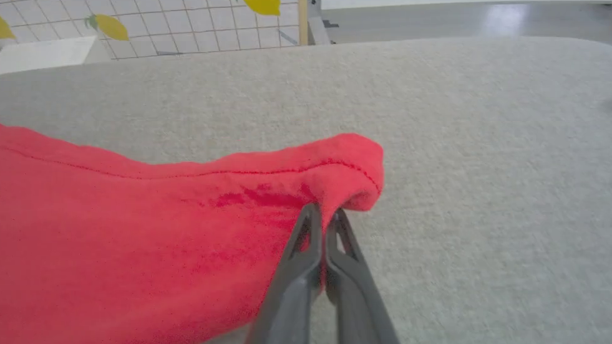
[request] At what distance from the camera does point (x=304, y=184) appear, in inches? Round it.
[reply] Roughly 6 in from the viewpoint.
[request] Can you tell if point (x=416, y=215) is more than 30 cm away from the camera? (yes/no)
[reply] no
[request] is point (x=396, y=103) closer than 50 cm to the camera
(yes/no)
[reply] yes
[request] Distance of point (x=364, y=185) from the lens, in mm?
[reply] The depth is 135 mm.
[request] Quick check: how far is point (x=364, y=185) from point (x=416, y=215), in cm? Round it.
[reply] Estimated: 4 cm.
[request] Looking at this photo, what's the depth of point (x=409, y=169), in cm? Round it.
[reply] 17 cm, roughly.
